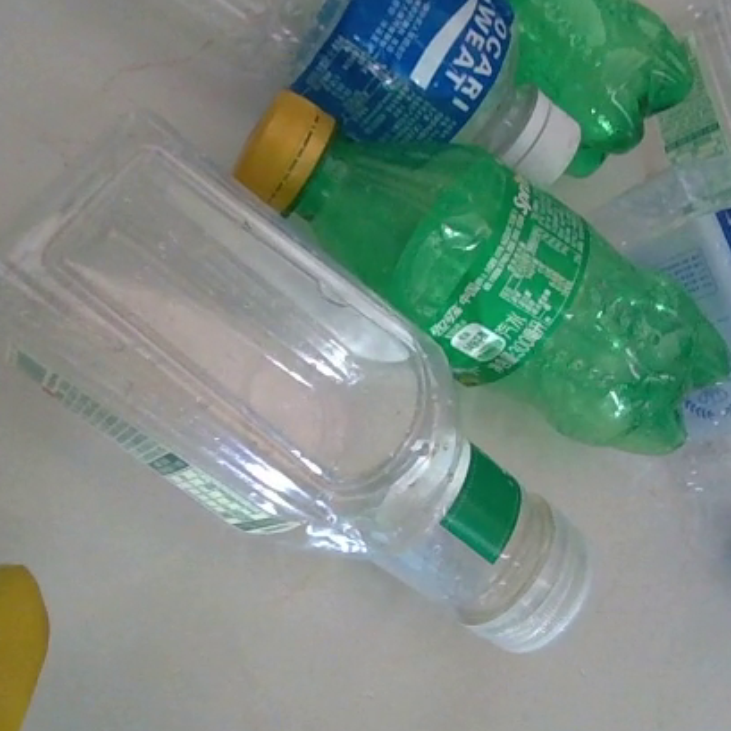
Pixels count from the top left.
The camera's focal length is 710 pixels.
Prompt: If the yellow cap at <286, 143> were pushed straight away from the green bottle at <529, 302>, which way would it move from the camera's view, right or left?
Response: Left.

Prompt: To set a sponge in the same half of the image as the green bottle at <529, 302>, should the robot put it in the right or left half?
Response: Right.

